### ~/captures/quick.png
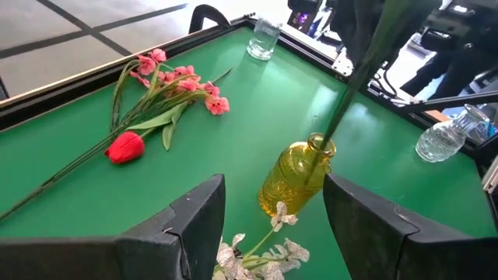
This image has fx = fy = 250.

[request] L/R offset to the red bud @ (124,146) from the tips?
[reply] Compared with the fingertips, the red bud @ (124,146) sits off to the side by 6.7 inches to the left.
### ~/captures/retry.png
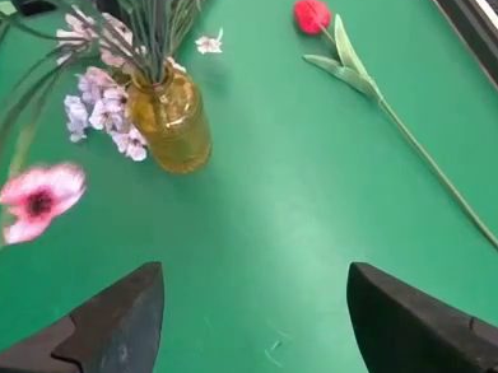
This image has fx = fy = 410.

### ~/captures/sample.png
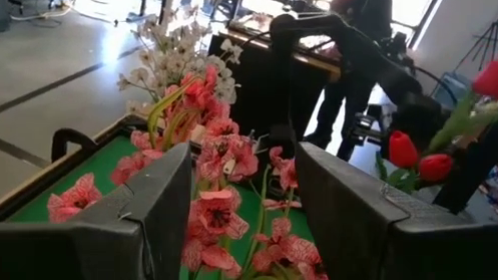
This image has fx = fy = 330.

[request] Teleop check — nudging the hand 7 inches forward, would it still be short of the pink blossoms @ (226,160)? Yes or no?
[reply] no
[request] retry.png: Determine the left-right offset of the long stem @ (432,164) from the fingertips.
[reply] To be in line with the long stem @ (432,164), the fingertips should slide 7.8 inches to the right.
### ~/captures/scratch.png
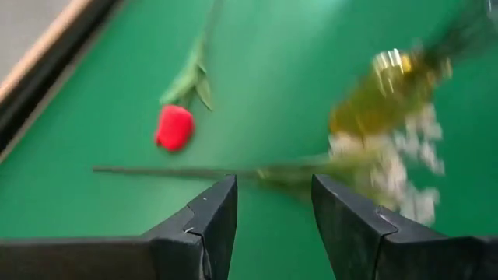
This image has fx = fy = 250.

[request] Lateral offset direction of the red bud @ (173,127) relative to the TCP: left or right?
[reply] In the photo, the red bud @ (173,127) is found to the left of the gripper.
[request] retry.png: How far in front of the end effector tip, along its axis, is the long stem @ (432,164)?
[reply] The approach depth from the fingertips to the long stem @ (432,164) is about 11.7 inches.
